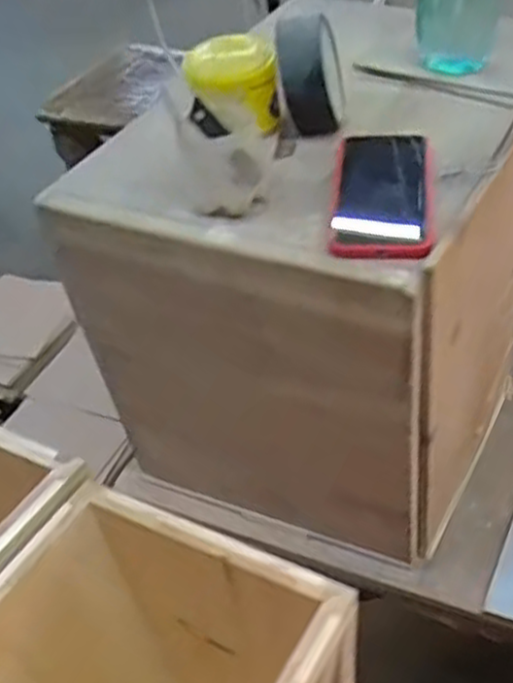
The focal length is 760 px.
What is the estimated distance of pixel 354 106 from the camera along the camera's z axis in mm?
788

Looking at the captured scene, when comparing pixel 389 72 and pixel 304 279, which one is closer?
pixel 304 279

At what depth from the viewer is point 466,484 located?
820 mm

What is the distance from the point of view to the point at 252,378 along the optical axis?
691 mm

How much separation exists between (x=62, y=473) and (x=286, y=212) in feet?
0.956

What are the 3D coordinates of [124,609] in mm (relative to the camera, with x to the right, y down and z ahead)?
(-118, 249, 709)

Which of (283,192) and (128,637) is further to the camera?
(128,637)

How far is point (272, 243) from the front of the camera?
0.594 m

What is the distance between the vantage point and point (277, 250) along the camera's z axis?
0.585 m

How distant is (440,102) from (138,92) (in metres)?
1.216

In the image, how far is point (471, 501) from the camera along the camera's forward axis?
32.01 inches

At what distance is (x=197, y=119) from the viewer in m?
0.617

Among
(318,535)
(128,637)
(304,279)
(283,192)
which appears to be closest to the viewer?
(304,279)

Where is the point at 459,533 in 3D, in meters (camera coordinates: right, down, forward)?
(0.220, 0.208, 0.783)

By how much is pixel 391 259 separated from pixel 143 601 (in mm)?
399

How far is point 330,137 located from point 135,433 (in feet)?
1.210

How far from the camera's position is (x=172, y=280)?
0.658m

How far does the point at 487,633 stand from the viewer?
2.396 ft

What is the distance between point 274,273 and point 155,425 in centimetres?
27.7

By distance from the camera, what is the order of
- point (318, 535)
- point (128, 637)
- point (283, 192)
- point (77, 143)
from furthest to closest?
point (77, 143) → point (318, 535) → point (128, 637) → point (283, 192)

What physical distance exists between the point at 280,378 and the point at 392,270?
0.564 feet

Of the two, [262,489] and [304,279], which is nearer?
[304,279]

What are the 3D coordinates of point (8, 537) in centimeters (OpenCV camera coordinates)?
(-19.5, 16.1, 64.2)
